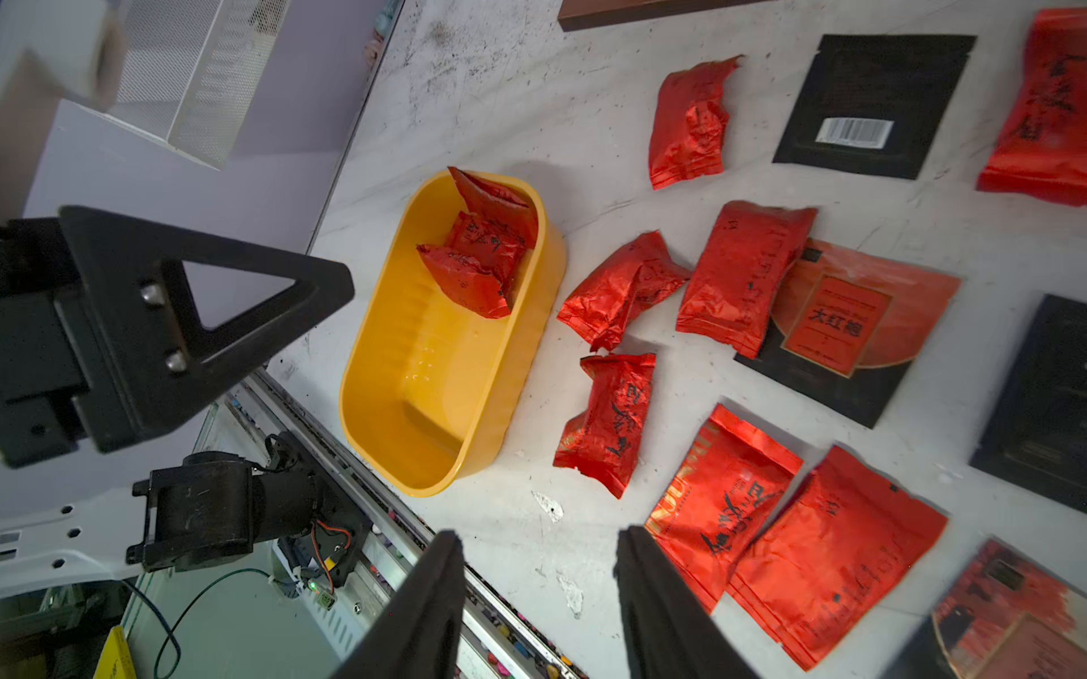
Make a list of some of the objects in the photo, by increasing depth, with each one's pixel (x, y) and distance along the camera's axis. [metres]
1. red foil packet: [850, 534]; 0.200 m
2. black and orange packet: [847, 326]; 0.227 m
3. red foil packet: [733, 476]; 0.232 m
4. black packet: [875, 105]; 0.242 m
5. red foil packet: [750, 248]; 0.245 m
6. red foil packet: [602, 442]; 0.254 m
7. red foil packet: [642, 273]; 0.265 m
8. red foil packet: [691, 119]; 0.272 m
9. red foil packet: [493, 201]; 0.303 m
10. red foil packet: [461, 277]; 0.319 m
11. red foil packet: [499, 251]; 0.347 m
12. yellow plastic bin: [431, 387]; 0.386 m
13. white perforated box: [192, 71]; 0.451 m

